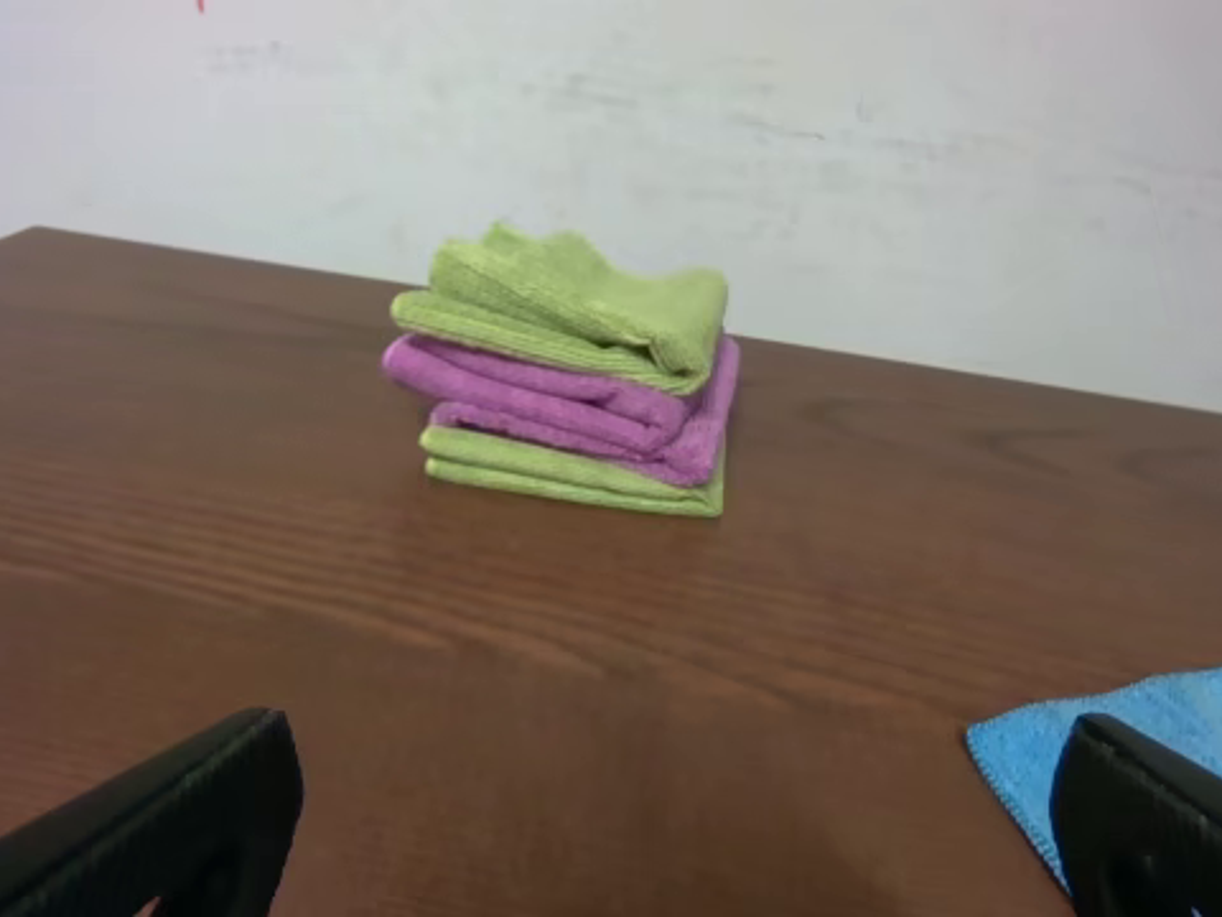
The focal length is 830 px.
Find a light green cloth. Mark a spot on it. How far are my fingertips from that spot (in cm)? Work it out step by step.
Where the fingertips would meet: pixel (660, 753), depth ≈ 9.5 cm
Light green cloth: pixel (528, 301), depth ≈ 38.9 cm
Forward = object depth - fingertip depth = 38.9 - 9.5 = 29.4 cm
Right of the fingertips ≈ -6.5 cm
Down from the fingertips ≈ -10.8 cm
Distance = √(forward² + right² + down²) = √(29.4² + (-6.5)² + (-10.8)²) = 32.0 cm
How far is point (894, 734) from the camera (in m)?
0.317
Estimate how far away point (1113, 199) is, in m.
0.581
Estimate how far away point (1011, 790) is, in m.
0.301
